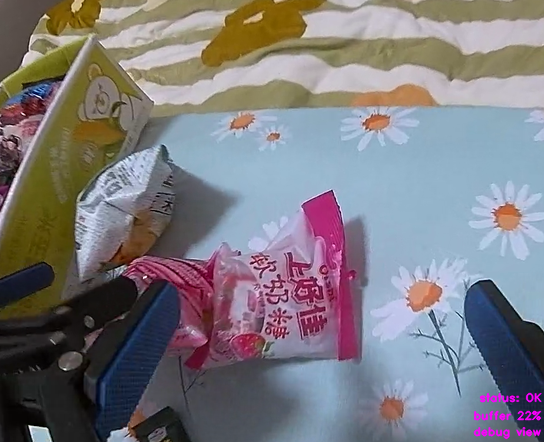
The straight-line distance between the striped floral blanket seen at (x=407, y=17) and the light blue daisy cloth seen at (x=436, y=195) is 46.0cm.
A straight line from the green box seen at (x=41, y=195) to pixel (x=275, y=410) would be 24.6cm long.
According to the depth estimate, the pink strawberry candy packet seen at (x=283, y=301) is 20.0cm from the camera.
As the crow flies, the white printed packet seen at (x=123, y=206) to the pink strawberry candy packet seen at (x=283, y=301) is 12.8cm.
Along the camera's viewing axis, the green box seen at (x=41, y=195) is 26.3cm out.
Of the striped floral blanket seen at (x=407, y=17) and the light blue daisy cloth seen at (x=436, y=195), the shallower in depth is the light blue daisy cloth.
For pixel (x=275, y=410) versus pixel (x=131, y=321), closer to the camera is pixel (x=131, y=321).
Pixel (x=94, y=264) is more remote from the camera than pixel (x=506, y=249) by 4.2cm.
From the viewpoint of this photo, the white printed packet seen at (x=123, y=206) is 23.9cm away.
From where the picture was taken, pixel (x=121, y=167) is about 25.9cm away.
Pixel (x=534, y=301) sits 16.4cm from the camera.
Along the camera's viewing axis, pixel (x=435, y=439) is 16.3cm out.
